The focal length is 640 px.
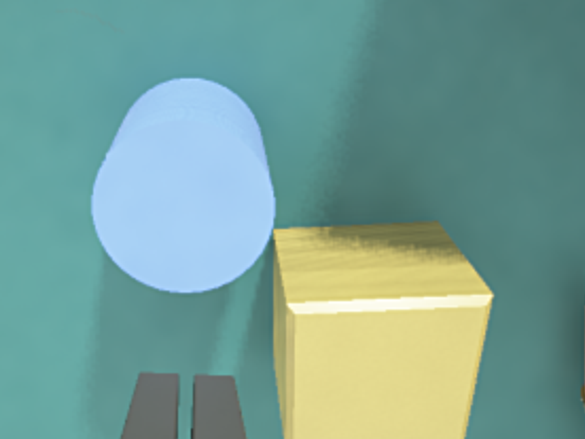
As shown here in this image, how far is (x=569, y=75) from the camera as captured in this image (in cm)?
13.3

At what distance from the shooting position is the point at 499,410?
164 mm

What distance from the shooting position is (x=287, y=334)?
0.363ft

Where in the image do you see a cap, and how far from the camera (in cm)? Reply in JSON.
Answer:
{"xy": [185, 189], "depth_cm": 10.1}

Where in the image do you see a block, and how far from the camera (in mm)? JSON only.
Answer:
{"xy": [376, 336], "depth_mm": 111}

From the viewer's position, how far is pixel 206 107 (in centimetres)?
10.6

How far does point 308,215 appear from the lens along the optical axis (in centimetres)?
13.8

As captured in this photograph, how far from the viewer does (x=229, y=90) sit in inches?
4.99

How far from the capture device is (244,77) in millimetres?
126
